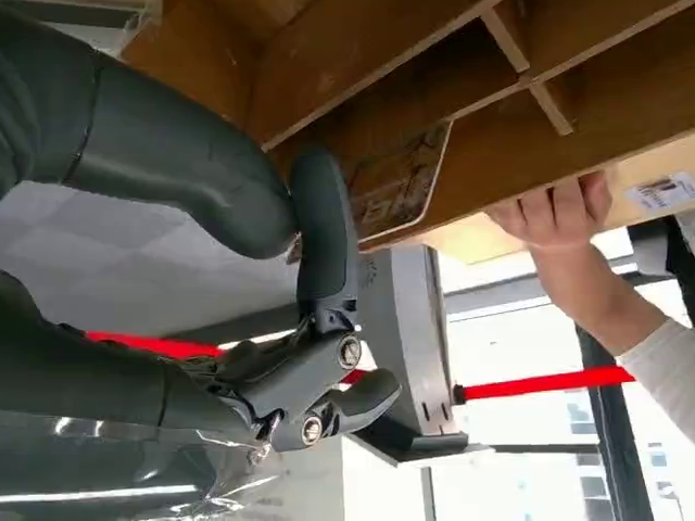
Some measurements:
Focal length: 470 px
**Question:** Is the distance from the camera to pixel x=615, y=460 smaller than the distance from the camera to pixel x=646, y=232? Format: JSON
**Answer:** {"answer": false}

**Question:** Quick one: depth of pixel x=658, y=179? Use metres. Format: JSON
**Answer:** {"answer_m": 0.47}

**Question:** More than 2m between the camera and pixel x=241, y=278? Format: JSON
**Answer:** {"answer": true}

